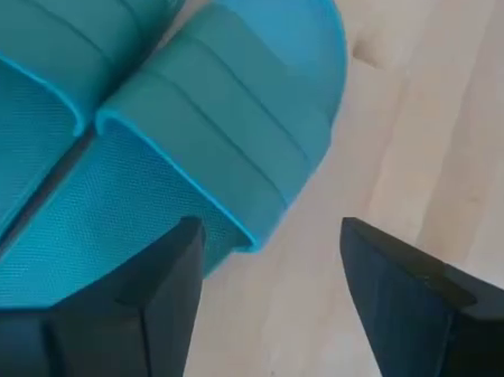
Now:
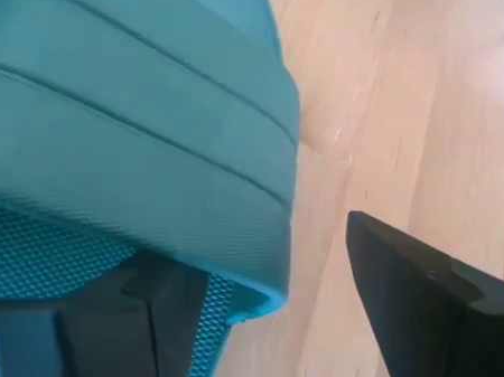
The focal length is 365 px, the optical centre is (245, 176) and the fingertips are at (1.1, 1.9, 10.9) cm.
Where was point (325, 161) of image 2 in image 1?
[385, 75]
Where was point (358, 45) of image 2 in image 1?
out of view
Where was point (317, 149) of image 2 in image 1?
[379, 68]
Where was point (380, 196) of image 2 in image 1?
[432, 99]
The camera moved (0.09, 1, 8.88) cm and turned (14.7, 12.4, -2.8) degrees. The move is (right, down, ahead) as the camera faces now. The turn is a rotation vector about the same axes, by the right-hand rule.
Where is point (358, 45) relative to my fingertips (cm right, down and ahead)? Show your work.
Match in image 1: out of view, so can't triangulate
Depth ≈ 20.7 cm
Right of the camera = (x − centre x) × depth / focal length = (358 − 245) × 20.7 / 365 = 6.4 cm
Down from the camera = (y − centre y) × depth / focal length = (45 − 176) × 20.7 / 365 = -7.4 cm
From the fingertips = (right, down, depth) − fingertips = (6.4, -7.4, 20.7) − (1.1, 1.9, 10.9) = (5.3, -9.3, 9.8) cm
Between the fingers? no
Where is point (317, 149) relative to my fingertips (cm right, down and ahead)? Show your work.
Match in image 1: (379, 68)
Lens distortion: small
With the camera's turn undone = (379, 68) rotated by (-14.7, -12.4, 2.8) degrees = (294, 172)
Parallax in x = 294 − 317 = -23 px
Pixels from centre = 294 − 245 = 49 px
Depth = (focal length × move right − pixels from centre × move ahead) / parallax = (365 × 0.09 − 49 × 8.88) / (-23) = (32.85 − 435.12) / (-23) = -402.27 / (-23) = 17.5 cm
Right of the camera = (x − centre x) × depth / focal length = (317 − 245) × 17.5 / 365 = 3.5 cm
Down from the camera = (y − centre y) × depth / focal length = (149 − 176) × 17.5 / 365 = -1.3 cm
From the fingertips = (right, down, depth) − fingertips = (3.5, -1.3, 17.5) − (1.1, 1.9, 10.9) = (2.4, -3.2, 6.6) cm
Between the fingers? no
